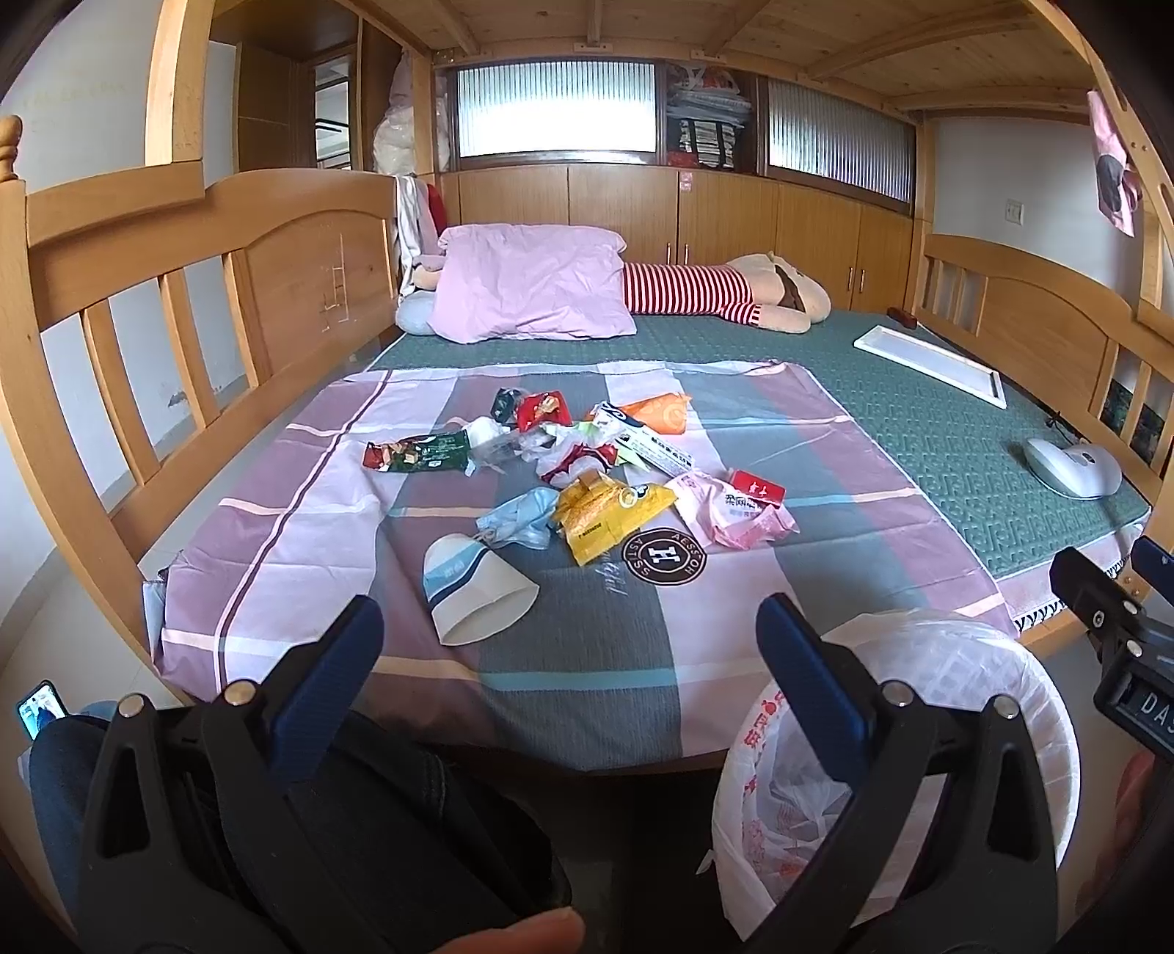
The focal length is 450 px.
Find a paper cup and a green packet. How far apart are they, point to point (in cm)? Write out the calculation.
Paper cup: at (475, 594), depth ≈ 34.4 cm
Green packet: at (430, 452), depth ≈ 55.4 cm
Difference in the image plane ≈ 15.9 cm
Depth difference = 55.4 - 34.4 = 21.0 cm
Straight-line distance = sqrt(difference in the image plane^2 + depth difference^2) = sqrt(15.9^2 + 21.0^2) = 26.3 cm
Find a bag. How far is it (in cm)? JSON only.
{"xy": [919, 650], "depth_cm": 24.5}
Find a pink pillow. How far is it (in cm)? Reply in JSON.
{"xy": [507, 279], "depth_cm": 103.4}
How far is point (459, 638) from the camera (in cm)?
34.2
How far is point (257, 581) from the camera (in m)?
0.38
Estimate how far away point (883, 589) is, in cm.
36.3
